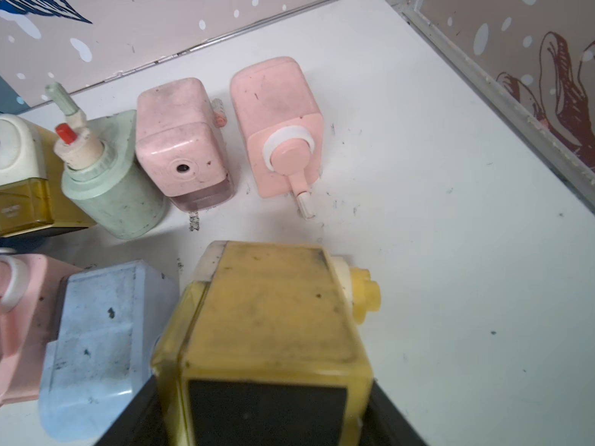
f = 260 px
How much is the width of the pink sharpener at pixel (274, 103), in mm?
The pink sharpener at pixel (274, 103): about 53 millimetres.

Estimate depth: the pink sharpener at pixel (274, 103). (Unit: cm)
16.9 centimetres.

